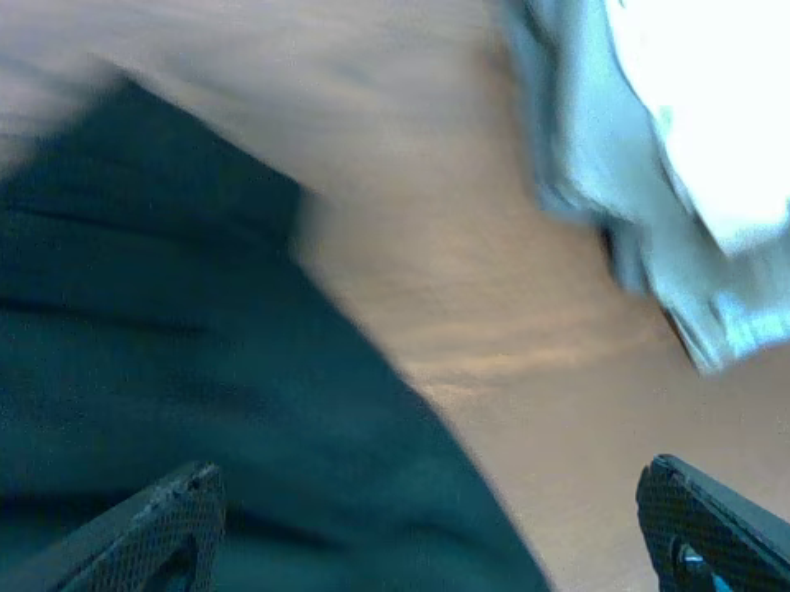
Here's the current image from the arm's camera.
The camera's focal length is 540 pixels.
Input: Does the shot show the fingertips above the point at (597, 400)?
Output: No.
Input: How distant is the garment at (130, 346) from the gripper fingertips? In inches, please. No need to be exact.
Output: About 10 inches.
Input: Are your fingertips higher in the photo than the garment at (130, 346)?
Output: No.
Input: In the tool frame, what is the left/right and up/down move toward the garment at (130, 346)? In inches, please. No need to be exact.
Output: Left 6 inches / down 3 inches.
